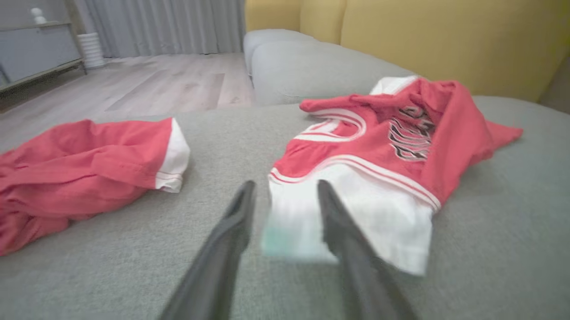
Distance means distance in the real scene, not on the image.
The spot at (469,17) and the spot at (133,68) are 297 cm apart.
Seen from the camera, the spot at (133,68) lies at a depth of 240 cm.
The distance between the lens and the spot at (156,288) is 14 cm.
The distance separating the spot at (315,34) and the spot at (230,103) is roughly 108 cm.
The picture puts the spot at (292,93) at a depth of 60 cm.
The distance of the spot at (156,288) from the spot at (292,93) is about 56 cm.
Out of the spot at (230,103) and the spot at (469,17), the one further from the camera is the spot at (230,103).
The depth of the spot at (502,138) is 28 cm.
